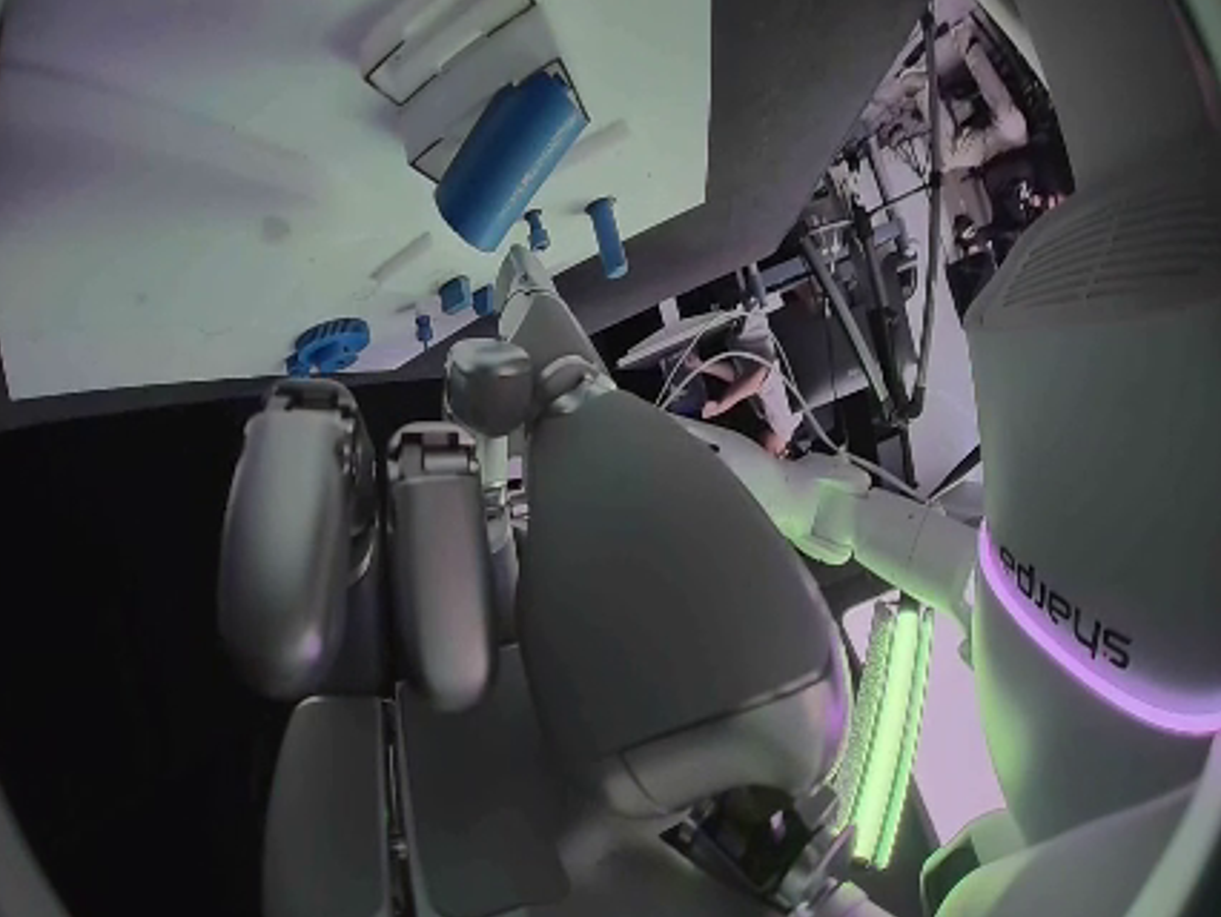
> Edge to edge, how wide is the short blue cylinder @ (523, 133)?
0.030 metres
> The short blue cylinder @ (523, 133) — real length?
0.058 metres
